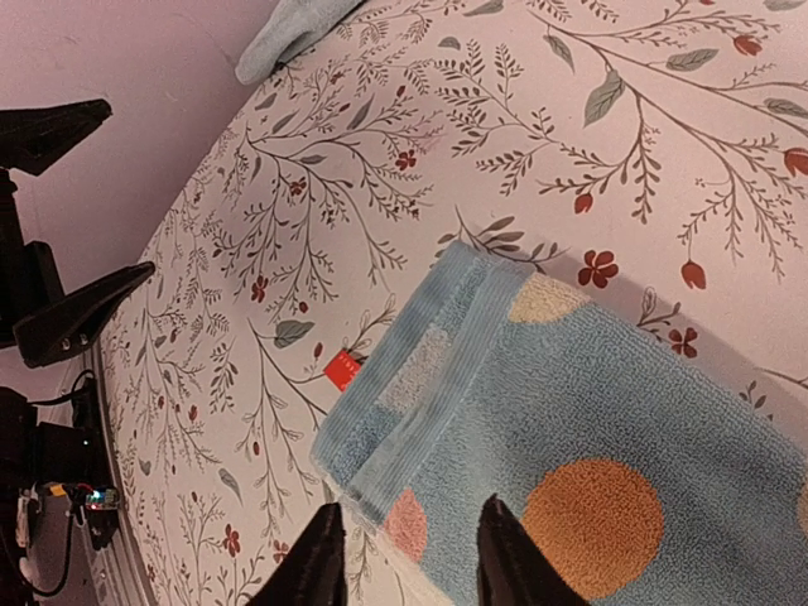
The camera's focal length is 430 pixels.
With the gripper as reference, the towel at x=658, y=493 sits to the right.
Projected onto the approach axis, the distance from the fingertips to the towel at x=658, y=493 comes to 0.010 meters.
